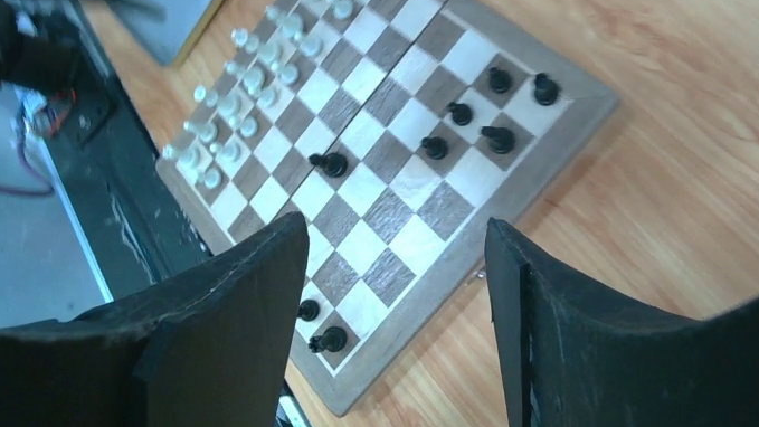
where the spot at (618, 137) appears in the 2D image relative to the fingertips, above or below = above
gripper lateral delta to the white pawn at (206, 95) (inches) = left by 7
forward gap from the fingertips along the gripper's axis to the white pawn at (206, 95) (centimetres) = 25
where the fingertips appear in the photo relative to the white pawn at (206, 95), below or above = below
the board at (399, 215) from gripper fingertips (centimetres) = 19
